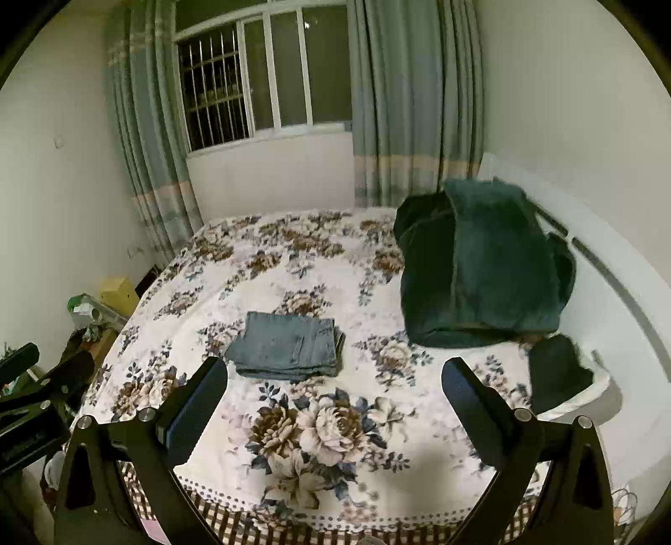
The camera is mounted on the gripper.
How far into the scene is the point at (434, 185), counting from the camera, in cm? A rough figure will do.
168
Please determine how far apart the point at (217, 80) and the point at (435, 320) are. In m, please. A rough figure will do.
2.41
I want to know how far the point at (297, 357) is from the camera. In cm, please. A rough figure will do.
77
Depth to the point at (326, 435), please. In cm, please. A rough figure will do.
62
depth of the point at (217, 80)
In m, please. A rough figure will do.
1.53
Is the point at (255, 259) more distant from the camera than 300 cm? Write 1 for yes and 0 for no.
0
